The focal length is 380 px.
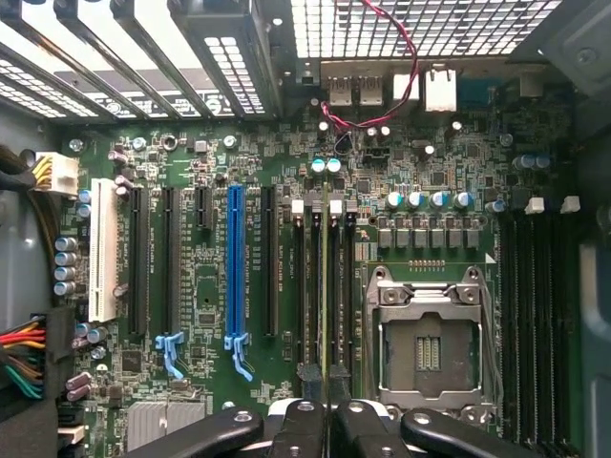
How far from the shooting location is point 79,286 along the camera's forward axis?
23.7cm

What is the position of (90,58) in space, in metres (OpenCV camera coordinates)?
(-0.094, -0.076, 0.162)

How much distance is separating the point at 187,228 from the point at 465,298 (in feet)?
0.572

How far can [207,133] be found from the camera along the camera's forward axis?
0.782 feet

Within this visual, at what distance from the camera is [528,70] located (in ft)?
0.679

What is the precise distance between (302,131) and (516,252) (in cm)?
15.1

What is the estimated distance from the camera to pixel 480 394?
221mm

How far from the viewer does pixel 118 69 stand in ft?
0.553

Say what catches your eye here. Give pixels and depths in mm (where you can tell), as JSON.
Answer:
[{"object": "ram", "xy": [325, 287]}, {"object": "empty CPU socket", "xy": [430, 340], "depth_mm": 226}, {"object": "green motherboard", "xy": [192, 383], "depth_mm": 232}]

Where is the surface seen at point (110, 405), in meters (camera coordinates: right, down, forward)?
(-0.122, 0.108, 0.233)

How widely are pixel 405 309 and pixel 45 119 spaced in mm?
249

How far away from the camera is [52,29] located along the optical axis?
0.140 meters

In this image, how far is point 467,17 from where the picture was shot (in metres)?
0.163

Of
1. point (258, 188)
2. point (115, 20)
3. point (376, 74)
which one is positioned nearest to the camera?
point (115, 20)

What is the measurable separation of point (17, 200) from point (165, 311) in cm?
10.7

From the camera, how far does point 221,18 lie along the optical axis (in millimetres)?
130

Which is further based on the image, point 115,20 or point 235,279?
point 235,279

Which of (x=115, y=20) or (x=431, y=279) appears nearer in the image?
(x=115, y=20)
